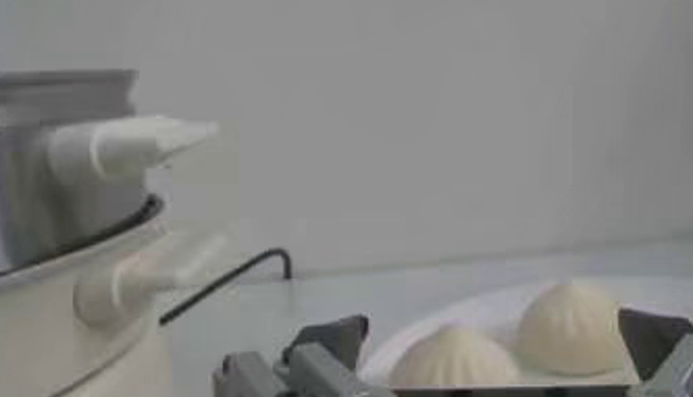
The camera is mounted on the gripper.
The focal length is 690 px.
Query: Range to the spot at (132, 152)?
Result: 30.4 cm.
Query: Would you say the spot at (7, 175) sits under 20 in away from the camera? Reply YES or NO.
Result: YES.
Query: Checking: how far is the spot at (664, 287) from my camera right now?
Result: 51.0 cm.
